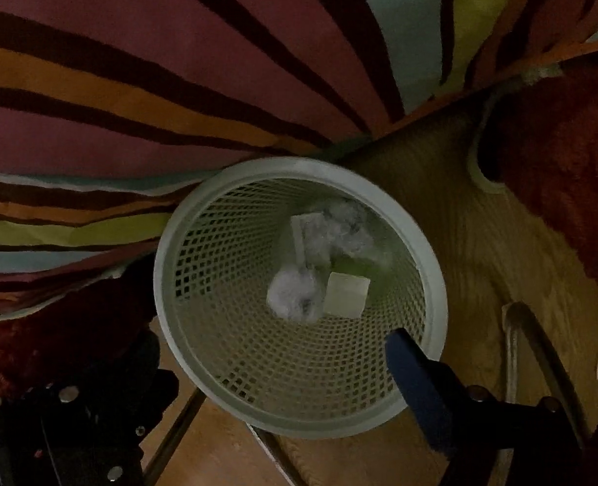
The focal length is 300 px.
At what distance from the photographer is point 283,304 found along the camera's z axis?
1.178 ft

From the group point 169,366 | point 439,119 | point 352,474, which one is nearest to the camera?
point 439,119

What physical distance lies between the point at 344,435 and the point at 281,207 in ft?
0.808

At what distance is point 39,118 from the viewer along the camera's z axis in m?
0.067

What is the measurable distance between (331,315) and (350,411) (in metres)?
0.144

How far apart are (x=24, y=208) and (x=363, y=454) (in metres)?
0.643

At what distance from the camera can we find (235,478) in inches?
24.35

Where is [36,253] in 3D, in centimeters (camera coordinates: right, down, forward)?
(-18.8, 0.6, 15.6)

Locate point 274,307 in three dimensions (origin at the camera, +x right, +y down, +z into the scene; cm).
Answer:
(-3.0, 8.0, 36.7)

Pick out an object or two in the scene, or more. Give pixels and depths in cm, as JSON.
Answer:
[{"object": "pale square scrap", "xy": [346, 300], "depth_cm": 34.8}, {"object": "paper ball", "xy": [294, 300], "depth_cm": 35.1}]

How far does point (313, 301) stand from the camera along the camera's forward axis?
356 mm

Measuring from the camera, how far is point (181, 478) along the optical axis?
2.302ft

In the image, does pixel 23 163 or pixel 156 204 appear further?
pixel 156 204

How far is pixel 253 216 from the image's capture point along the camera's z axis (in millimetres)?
316

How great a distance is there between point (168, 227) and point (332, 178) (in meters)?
0.137

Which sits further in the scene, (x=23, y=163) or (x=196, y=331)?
(x=196, y=331)

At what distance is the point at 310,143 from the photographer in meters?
0.212

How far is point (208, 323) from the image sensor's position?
0.300m
